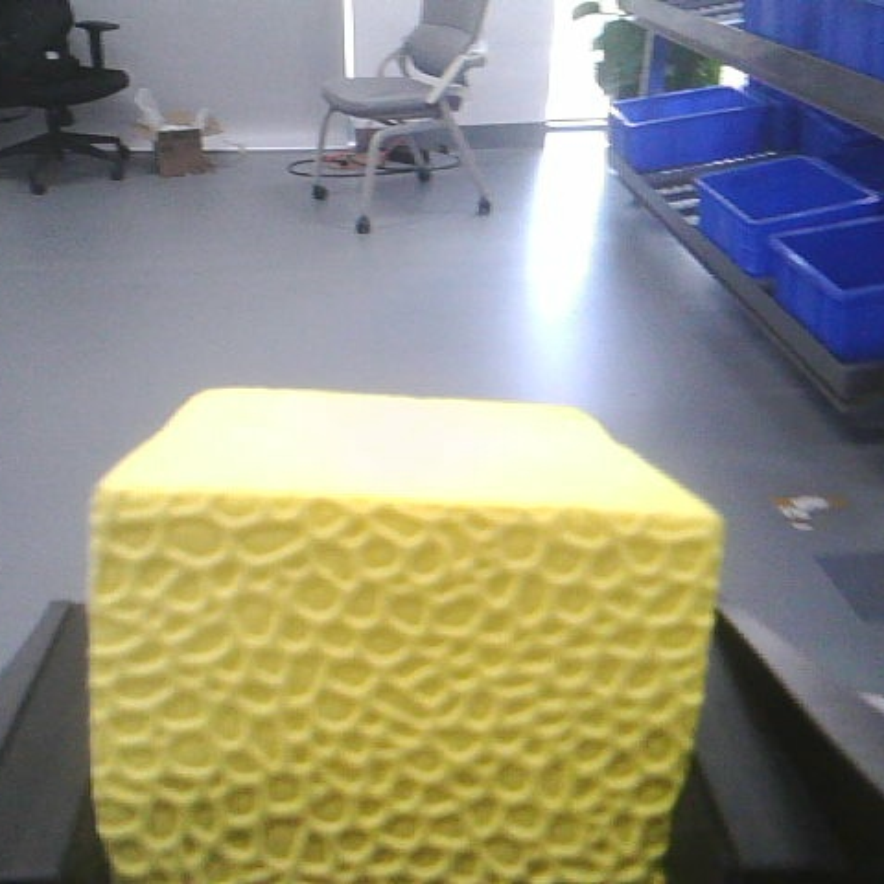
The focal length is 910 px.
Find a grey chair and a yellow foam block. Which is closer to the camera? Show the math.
Grey chair: at (404, 94), depth: about 336.2 cm
Yellow foam block: at (404, 628), depth: about 7.5 cm
Comparison: 7.5 < 336.2
Answer: yellow foam block
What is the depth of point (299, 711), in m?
0.08
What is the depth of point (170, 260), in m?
3.15
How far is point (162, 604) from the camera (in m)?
0.07
